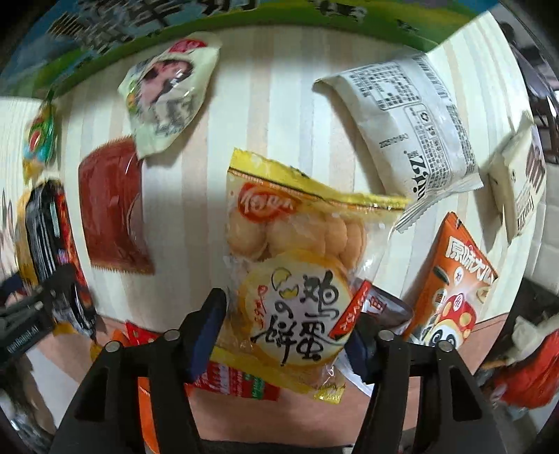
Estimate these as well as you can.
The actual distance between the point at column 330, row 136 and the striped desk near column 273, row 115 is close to 32 millimetres.
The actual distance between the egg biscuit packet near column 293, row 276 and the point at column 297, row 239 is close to 13 millimetres.
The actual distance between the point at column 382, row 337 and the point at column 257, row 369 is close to 62 millimetres.
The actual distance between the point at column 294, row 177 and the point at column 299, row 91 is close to 62 millimetres.
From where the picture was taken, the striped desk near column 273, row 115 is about 100 millimetres away.
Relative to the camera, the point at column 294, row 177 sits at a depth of 72 millimetres.
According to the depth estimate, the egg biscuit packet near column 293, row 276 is 75 millimetres from the camera.
